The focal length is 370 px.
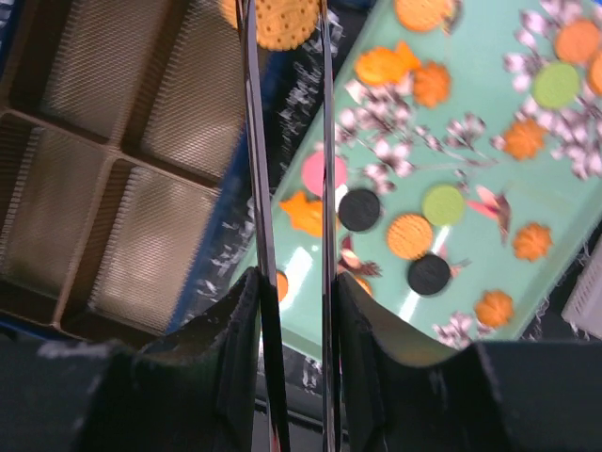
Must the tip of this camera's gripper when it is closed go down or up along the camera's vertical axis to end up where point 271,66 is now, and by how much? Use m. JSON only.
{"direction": "up", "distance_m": 0.163}

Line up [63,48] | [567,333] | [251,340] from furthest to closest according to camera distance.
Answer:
[567,333], [63,48], [251,340]

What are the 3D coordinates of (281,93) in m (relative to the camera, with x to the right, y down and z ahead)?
(-0.024, -0.141, 0.381)

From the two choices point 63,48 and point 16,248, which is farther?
point 16,248

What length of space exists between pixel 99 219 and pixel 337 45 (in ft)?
0.950

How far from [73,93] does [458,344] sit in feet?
1.592

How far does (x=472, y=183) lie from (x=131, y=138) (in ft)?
1.127

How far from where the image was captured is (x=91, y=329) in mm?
358

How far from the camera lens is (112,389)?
0.033m

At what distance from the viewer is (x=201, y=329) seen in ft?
0.281

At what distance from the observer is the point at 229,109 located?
0.360m

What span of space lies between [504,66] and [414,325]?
28.7 centimetres

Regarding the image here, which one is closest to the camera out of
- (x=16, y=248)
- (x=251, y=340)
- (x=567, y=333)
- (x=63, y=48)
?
(x=251, y=340)

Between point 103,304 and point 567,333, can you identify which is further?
point 567,333

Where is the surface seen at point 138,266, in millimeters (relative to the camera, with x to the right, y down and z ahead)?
(-172, 38, 381)

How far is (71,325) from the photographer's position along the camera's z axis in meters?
0.350

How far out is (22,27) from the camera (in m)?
0.303

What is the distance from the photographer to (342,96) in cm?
37.0

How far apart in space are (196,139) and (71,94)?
0.128 m

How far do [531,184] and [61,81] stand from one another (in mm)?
488

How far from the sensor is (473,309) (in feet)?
1.357

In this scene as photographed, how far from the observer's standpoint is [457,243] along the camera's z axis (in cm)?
39.9

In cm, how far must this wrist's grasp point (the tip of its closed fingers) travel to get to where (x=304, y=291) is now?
26.1

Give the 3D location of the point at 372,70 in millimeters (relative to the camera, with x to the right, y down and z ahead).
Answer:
(65, -153, 352)

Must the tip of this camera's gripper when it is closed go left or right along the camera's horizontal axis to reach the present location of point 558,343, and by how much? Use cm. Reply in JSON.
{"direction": "right", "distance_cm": 2.5}

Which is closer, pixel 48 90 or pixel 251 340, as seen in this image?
pixel 251 340

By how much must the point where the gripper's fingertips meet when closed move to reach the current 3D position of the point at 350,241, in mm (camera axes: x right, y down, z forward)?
(51, -7, 248)
